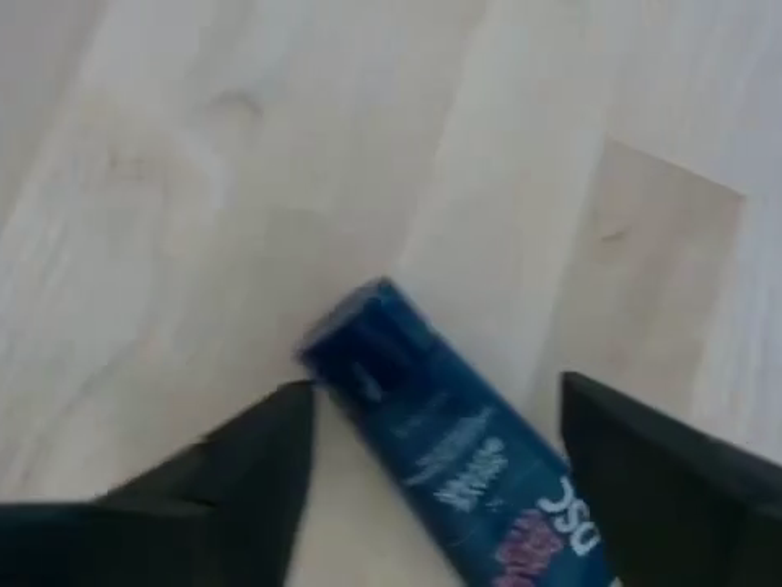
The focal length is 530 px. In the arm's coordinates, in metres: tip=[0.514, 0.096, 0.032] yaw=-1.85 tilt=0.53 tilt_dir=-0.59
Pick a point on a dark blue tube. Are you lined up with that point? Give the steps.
Dark blue tube: at (450, 444)
Where the gripper would land: (434, 391)
Error right in the image ≈ 0.002 m
Error up in the image ≈ -0.011 m
Image right, in the arm's axes = (cos(yaw), sin(yaw)) = (cos(-1.85), sin(-1.85)) = (-0.276, -0.961)
Image up, in the arm's axes = (-sin(yaw), cos(yaw)) = (0.961, -0.276)
Move = error right * image right + error up * image up = 0.002 * (-0.276, -0.961) + (-0.011) * (0.961, -0.276) = (-0.011, 0.001) m
New position = tip + move = (0.514, 0.096) + (-0.011, 0.001) = (0.503, 0.097) m
Length of the move = sqrt((-0.011)^2 + 0.001^2) = 0.011 m
Lined up (within 0.02 m)? 0.011 < 0.02, so yes
